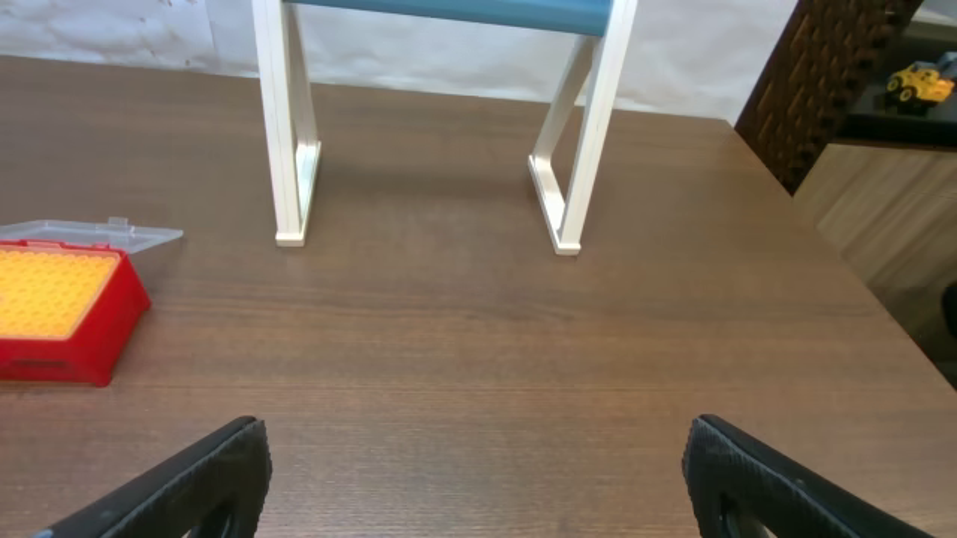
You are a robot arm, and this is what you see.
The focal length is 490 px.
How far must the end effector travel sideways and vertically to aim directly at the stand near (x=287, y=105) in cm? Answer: left 16.3 cm; up 0.6 cm
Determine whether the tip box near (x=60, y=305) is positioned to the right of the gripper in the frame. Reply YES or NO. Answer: NO
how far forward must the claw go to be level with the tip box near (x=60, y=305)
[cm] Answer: 21.0 cm
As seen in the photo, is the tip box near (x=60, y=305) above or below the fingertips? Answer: above
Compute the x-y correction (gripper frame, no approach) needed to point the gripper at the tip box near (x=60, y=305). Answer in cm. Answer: left 29.1 cm; down 10.3 cm
